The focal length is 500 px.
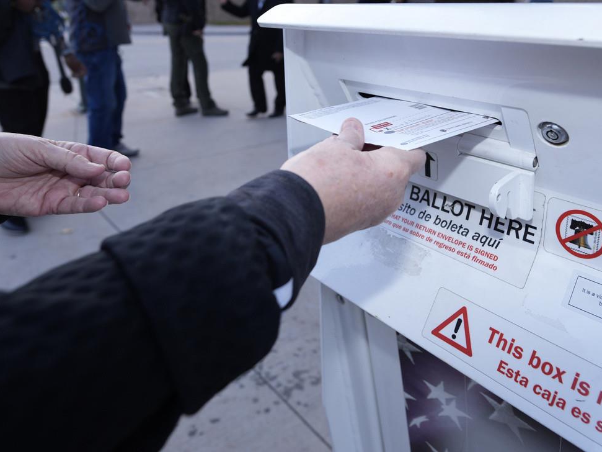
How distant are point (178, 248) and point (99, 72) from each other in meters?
3.50

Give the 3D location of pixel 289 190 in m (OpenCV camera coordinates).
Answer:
(-0.02, -0.05, 0.68)

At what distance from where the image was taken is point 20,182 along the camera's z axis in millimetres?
1148

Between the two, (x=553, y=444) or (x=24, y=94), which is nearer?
(x=553, y=444)

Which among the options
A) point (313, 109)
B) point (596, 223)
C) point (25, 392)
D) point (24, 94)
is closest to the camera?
point (25, 392)

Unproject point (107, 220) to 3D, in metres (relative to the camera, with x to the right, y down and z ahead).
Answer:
(-1.31, -0.04, 3.36)

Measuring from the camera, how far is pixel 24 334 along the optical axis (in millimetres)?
460

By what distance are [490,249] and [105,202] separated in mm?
820

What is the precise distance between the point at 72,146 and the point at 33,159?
0.30 ft

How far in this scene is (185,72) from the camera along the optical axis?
5.45 metres

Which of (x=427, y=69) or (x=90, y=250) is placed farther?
(x=90, y=250)

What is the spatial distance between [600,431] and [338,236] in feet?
1.59

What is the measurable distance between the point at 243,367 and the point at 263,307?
0.07m

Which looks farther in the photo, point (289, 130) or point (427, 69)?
point (289, 130)

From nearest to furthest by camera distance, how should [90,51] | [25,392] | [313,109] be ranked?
[25,392] → [313,109] → [90,51]

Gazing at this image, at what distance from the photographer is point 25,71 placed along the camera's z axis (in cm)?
278

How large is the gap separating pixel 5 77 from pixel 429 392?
9.18 ft

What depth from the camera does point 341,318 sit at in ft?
4.29

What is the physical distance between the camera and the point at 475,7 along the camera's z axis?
0.79 meters

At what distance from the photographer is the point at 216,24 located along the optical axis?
21509mm

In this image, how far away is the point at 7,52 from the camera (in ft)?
8.99

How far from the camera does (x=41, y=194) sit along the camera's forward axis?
46.0 inches

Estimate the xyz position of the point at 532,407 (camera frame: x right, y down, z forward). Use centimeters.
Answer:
(38, 30, 82)
